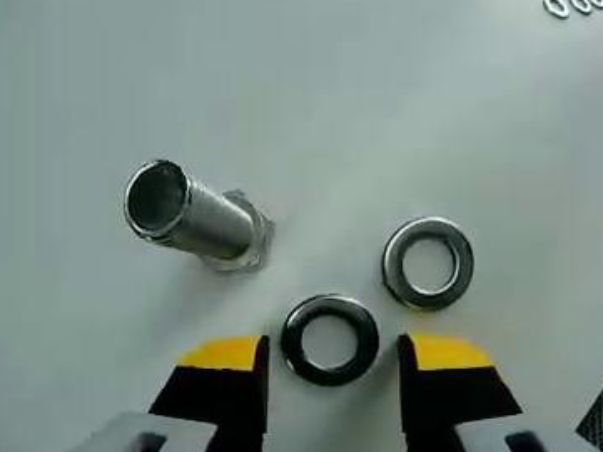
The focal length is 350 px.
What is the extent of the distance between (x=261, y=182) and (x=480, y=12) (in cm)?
14.5

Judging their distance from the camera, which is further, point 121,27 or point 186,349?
point 121,27

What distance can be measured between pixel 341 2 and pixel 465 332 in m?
0.163

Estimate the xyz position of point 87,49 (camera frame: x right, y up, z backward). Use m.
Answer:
(-0.131, 0.099, -0.164)

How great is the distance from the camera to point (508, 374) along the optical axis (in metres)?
0.118

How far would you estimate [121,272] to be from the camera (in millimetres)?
139

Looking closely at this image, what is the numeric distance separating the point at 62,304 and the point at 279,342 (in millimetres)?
107

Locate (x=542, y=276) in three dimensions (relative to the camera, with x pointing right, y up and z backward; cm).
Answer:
(9.9, -2.4, -12.2)

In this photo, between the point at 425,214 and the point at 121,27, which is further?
the point at 121,27

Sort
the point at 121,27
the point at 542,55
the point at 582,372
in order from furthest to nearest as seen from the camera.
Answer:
the point at 121,27
the point at 542,55
the point at 582,372

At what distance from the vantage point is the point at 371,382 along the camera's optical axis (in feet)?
0.406

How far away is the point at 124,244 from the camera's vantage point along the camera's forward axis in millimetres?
141

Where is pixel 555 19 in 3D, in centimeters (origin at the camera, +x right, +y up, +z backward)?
(14.8, 11.7, -13.9)

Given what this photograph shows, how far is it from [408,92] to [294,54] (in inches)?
2.16

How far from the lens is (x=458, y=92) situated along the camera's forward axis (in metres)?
0.138

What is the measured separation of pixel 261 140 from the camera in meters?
0.142

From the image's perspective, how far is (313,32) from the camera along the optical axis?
5.87 inches

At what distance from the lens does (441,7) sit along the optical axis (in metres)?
0.146

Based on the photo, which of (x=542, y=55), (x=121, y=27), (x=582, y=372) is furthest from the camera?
(x=121, y=27)

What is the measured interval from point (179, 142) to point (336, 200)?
7.3 cm

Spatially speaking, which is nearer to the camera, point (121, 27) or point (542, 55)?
point (542, 55)

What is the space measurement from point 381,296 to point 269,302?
42 mm

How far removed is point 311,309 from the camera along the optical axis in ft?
0.424
